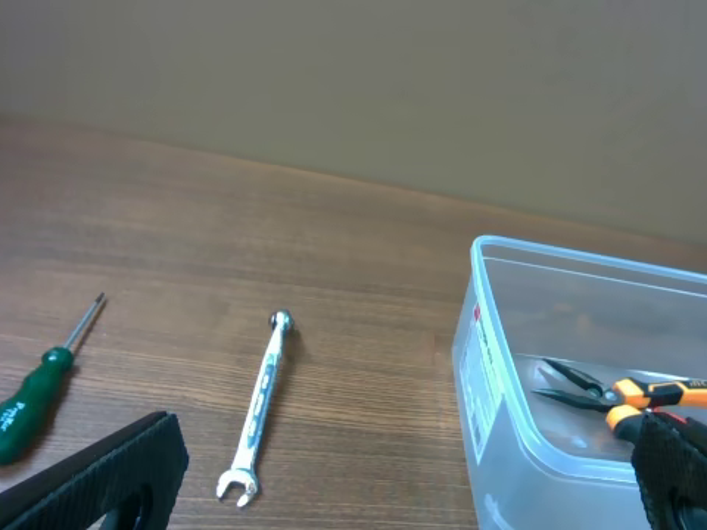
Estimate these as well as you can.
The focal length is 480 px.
[request] Which way to the green screwdriver seen at (18, 418) from the tool tip, left or right?
[reply] left
[request] Tell me if the container seen at (653, 323) is further right than the fingers. (yes/no)
[reply] yes
[request] Before approaching the wrench seen at (240, 476), how far must I move horizontally and vertically to be lined up (millimeters)? A rough figure will do.
[reply] left by 90 mm; down by 135 mm
[request] Quick one: depth of the wrench seen at (240, 476) (millimeters)? A rough figure will do.
[reply] 247 mm
[request] How far forward must the end effector still travel before its fingertips come level with the green screwdriver seen at (18, 418) (millimeters)? A rough figure will do.
[reply] 111 mm
